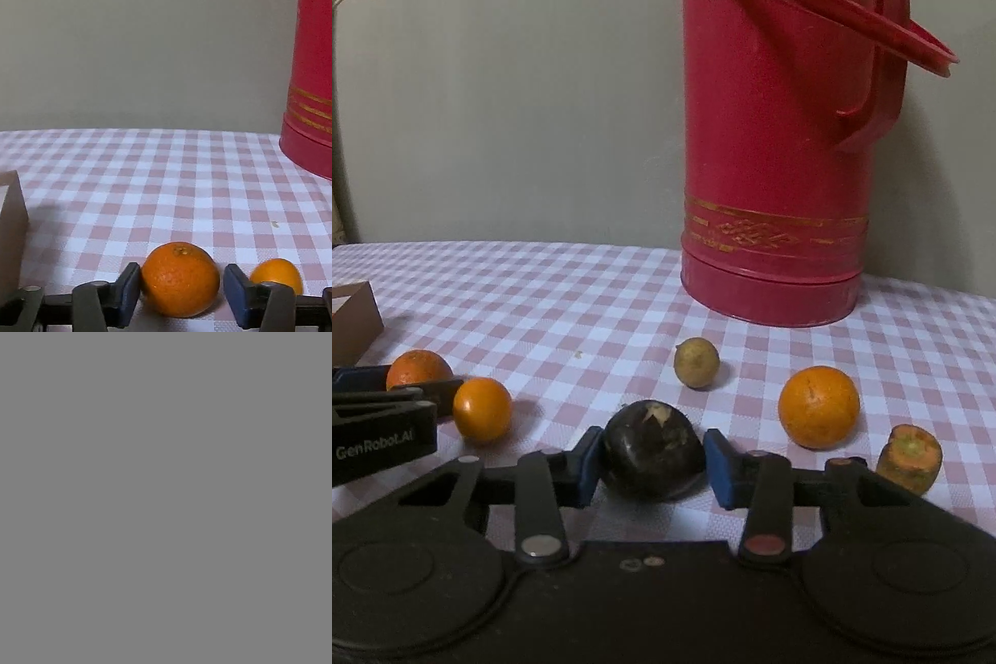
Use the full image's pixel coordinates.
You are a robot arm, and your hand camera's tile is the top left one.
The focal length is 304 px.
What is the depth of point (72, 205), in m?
0.242
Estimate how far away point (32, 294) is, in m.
0.088
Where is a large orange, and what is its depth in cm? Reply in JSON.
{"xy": [180, 278], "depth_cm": 14.3}
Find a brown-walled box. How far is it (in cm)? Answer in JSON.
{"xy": [10, 226], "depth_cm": 16.8}
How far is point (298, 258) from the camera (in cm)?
19.4
